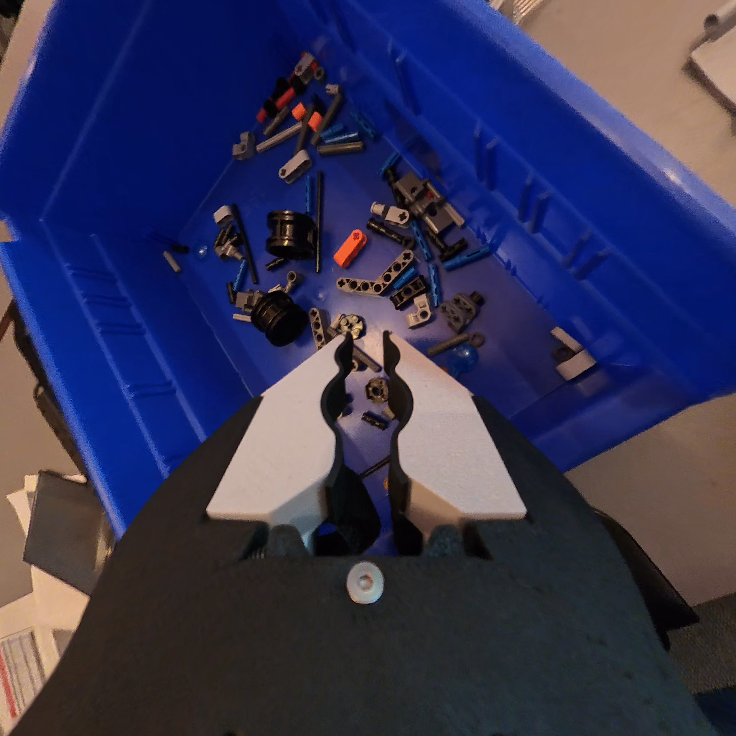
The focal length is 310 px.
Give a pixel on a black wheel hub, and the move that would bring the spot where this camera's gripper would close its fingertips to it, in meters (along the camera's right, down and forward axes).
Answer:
[276,317], offset (-0.055, -0.015, 0.035)

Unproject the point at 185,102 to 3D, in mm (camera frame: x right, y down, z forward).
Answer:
(-114, -165, 192)

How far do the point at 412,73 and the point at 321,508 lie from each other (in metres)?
0.14

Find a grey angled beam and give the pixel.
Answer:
(378, 280)

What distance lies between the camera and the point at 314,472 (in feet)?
0.23

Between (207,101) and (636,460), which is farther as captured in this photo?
(207,101)

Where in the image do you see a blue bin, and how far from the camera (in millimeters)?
(119, 199), 213 millimeters

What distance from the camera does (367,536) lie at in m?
0.11

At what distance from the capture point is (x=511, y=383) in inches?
6.37

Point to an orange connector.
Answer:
(350, 247)

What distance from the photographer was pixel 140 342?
0.20m

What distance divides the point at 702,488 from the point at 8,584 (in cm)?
84.1

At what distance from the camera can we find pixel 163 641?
0.04 m

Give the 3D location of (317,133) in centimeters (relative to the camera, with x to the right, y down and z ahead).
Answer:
(-3.2, -15.1, 19.9)

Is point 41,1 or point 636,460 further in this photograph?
point 41,1

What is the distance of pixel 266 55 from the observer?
194 mm

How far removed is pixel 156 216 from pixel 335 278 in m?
0.15

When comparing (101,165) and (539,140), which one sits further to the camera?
(101,165)

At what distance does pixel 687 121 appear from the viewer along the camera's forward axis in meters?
0.13

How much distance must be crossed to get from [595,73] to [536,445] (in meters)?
0.18

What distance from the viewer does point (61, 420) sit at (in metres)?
0.28
